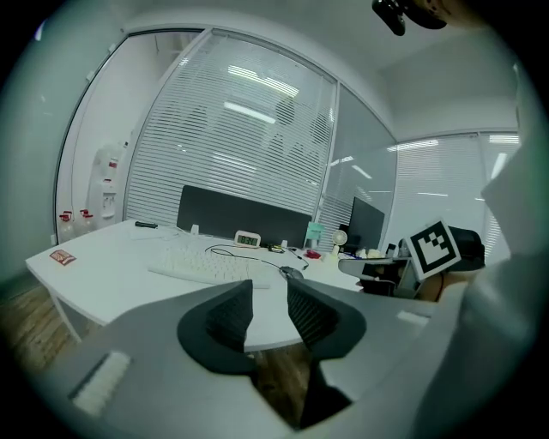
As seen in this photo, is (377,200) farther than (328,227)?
Yes

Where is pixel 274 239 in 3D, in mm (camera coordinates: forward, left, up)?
(798, -8, -133)

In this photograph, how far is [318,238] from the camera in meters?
0.919

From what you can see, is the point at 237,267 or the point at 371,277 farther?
the point at 237,267

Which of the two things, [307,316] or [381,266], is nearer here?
[307,316]

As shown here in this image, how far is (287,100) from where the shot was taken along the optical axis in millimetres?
762

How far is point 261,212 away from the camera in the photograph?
740 millimetres

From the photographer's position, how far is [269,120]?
0.742 meters

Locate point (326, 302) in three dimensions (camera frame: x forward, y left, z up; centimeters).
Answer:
(6.0, -2.9, -4.6)

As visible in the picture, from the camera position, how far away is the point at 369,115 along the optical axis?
106.4 cm

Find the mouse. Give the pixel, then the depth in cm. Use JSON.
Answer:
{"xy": [292, 273], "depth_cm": 46.0}

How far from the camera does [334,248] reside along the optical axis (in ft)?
2.406

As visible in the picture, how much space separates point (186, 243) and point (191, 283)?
280mm

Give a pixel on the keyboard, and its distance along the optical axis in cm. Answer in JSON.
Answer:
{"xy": [206, 268], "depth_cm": 34.2}

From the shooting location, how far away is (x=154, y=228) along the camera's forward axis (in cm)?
52.5

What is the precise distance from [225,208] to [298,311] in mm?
659

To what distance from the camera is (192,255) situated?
0.380m

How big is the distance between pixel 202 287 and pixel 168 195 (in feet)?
1.908

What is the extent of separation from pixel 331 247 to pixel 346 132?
3.463 feet
